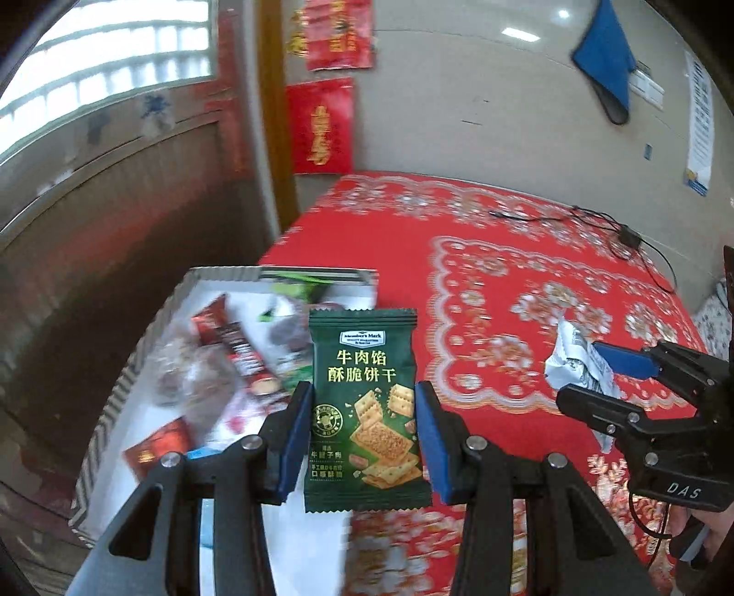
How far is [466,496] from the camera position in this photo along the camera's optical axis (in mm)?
63

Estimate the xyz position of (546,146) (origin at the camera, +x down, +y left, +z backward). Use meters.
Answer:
(-0.422, -0.456, -0.491)

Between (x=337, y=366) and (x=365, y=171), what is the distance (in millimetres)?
642

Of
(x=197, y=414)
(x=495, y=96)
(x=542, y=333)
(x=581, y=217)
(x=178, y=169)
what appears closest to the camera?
(x=197, y=414)

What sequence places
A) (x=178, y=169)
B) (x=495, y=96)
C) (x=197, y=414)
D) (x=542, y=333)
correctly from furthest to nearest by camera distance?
(x=495, y=96)
(x=178, y=169)
(x=542, y=333)
(x=197, y=414)

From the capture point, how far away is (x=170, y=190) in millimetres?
363

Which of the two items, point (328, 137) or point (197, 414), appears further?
point (328, 137)

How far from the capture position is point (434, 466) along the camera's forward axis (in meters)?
0.08

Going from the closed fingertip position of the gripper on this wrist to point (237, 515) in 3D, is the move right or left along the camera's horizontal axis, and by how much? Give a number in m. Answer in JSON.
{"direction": "left", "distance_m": 0.029}

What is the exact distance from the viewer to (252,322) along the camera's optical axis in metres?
0.28

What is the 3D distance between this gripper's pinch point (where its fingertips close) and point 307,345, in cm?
11.1

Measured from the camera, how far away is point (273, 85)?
0.48 meters

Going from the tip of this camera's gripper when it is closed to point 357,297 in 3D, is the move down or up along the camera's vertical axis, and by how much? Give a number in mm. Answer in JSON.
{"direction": "up", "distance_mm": 54}

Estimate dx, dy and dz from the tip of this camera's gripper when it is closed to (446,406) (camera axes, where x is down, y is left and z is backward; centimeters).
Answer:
(3.9, -6.9, -8.4)

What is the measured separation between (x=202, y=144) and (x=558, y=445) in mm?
681

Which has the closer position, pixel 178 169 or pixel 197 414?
pixel 197 414

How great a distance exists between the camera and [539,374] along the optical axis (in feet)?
0.76

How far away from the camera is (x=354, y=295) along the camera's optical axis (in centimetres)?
29.9

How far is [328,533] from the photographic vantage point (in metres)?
0.14

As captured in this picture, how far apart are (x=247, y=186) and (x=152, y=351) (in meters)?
0.51

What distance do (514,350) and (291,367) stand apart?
0.21m

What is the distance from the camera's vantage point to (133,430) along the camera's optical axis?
0.18 metres

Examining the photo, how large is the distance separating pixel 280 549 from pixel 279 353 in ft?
0.51

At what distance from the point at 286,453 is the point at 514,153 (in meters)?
0.75

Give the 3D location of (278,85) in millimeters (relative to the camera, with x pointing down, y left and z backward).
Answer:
(-564, 205, -493)

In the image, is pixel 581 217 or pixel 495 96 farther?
pixel 581 217

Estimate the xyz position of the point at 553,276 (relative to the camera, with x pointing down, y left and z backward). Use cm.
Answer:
(-5.8, -27.9, -34.0)
